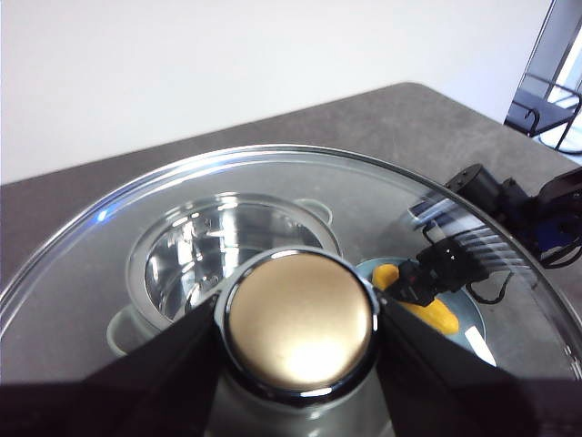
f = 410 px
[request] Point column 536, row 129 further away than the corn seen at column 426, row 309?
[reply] yes
